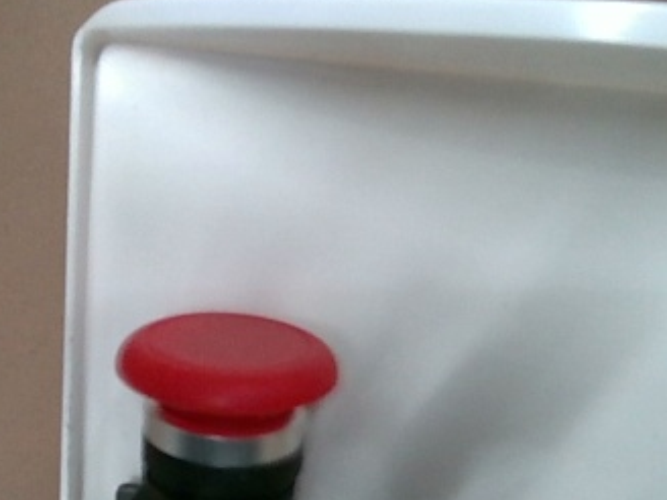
**Question:** What is the true length of the red button, not its size in pixels?
**Answer:** In real life, the red button is about 1.5 inches long.

**Question:** Range to the red button?
**Answer:** Measured from the camera, the red button is 5.2 inches away.

